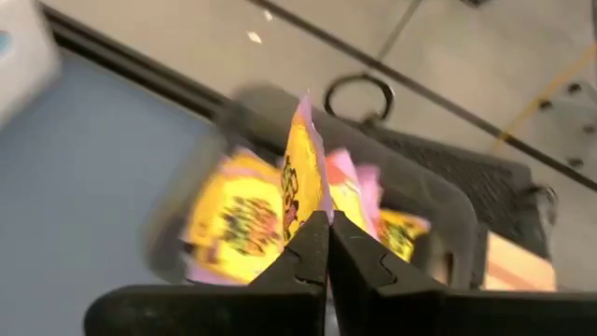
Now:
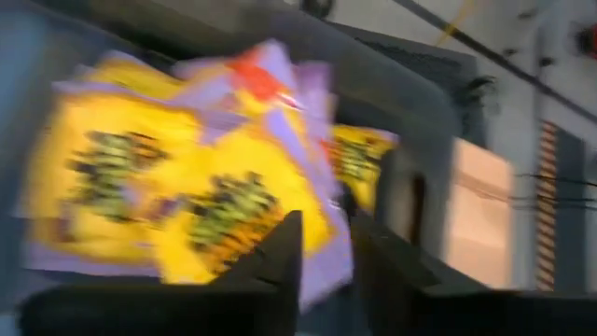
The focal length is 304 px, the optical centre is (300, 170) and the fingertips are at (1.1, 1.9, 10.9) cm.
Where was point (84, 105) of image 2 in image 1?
[232, 180]
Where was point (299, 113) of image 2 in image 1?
[358, 197]
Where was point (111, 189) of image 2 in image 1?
[242, 233]
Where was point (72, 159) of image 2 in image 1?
[223, 212]
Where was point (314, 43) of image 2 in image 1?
[368, 153]
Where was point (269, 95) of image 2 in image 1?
[339, 183]
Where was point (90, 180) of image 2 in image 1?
[231, 226]
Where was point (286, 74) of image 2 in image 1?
[351, 170]
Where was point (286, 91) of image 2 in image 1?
[350, 182]
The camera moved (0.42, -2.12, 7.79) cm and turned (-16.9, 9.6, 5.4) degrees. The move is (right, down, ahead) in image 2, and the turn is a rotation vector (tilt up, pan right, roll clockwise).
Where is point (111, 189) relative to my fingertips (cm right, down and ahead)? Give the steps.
Same point in image 1: (242, 233)
Lens distortion: small
With the camera's turn undone = (242, 233) rotated by (16.9, -9.6, -5.4) degrees = (191, 151)
Shift in x = 191 - 111 = 80 px
Pixels from centre = 191 - 300 = -109 px
Depth = (focal length * move right - pixels from centre * move ahead) / shift = (304 * 0.42 - (-109) * 7.79) / 80 = (127.68 - (-849.11)) / 80 = 976.79 / 80 = 12.2 cm
Right of the camera = (x - centre x) * depth / focal length = (111 - 300) * 12.2 / 304 = -7.6 cm
Down from the camera = (y - centre y) * depth / focal length = (189 - 170) * 12.2 / 304 = 0.8 cm
Offset = (right, down, depth) - fingertips = (-7.6, 0.8, 12.2) - (1.1, 1.9, 10.9) = (-8.7, -1.1, 1.3) cm
If I closed now, would that point be between the fingertips? no
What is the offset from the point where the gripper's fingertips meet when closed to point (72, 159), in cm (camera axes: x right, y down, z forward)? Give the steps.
Same point in image 1: (223, 212)
Lens distortion: small
With the camera's turn undone = (223, 212) rotated by (16.9, -9.6, -5.4) degrees = (166, 131)
Shift in x = 166 - 72 = 94 px
Pixels from centre = 166 - 300 = -134 px
Depth = (focal length * move right - pixels from centre * move ahead) / shift = (304 * 0.42 - (-134) * 7.79) / 94 = (127.68 - (-1043.86)) / 94 = 1171.54 / 94 = 12.5 cm
Right of the camera = (x - centre x) * depth / focal length = (72 - 300) * 12.5 / 304 = -9.4 cm
Down from the camera = (y - centre y) * depth / focal length = (159 - 170) * 12.5 / 304 = -0.5 cm
Offset = (right, down, depth) - fingertips = (-9.4, -0.5, 12.5) - (1.1, 1.9, 10.9) = (-10.5, -2.4, 1.6) cm
If I closed now, would that point be between the fingertips? no
